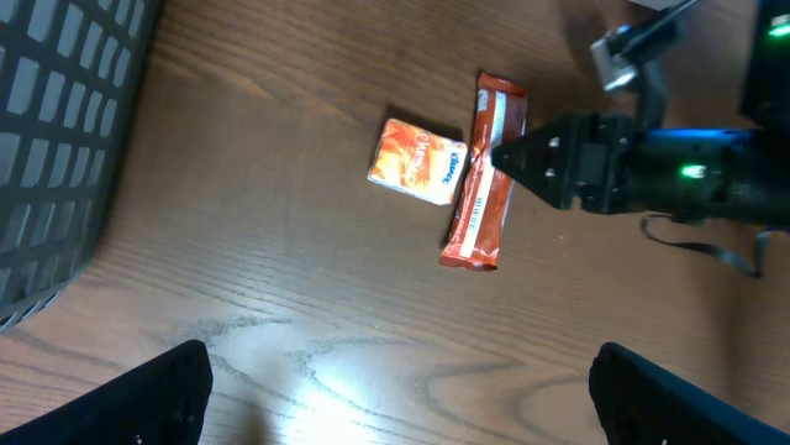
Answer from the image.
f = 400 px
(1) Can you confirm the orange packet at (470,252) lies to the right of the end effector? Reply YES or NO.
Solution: YES
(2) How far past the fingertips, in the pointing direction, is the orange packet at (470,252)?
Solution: About 232 mm.
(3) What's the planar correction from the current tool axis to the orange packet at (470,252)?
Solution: Right by 63 mm; down by 104 mm.
